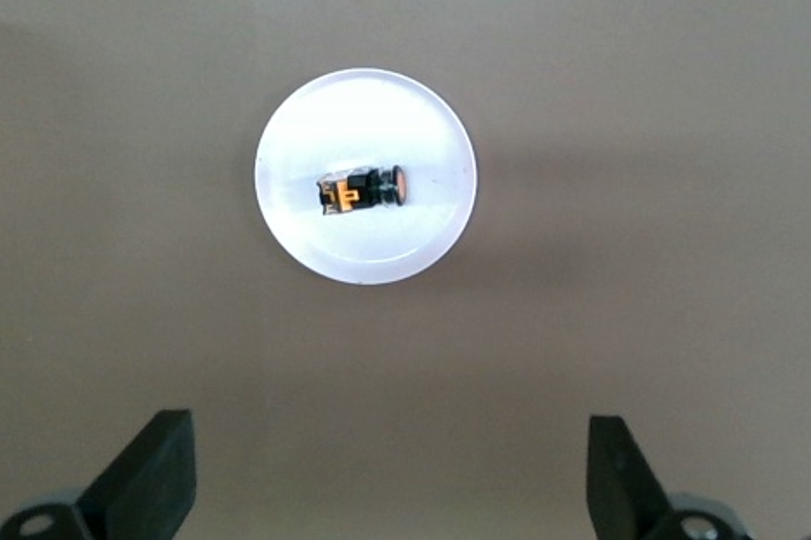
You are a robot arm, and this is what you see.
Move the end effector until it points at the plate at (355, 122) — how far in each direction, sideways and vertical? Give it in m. left 0.054 metres and up 0.068 metres
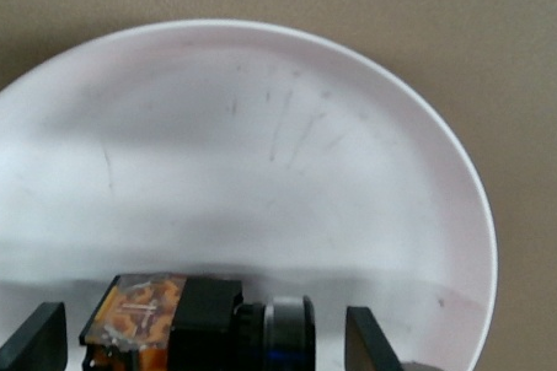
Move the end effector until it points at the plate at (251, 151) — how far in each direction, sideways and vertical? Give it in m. right 0.014 metres and up 0.058 metres
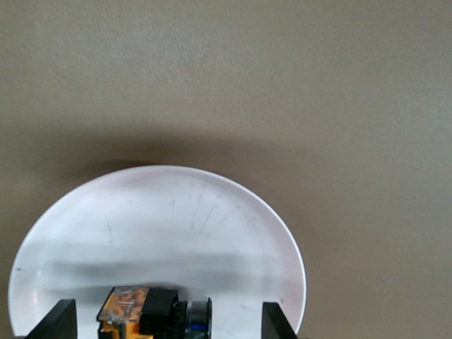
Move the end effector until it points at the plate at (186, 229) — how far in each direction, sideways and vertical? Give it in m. right 0.007 metres and up 0.032 metres
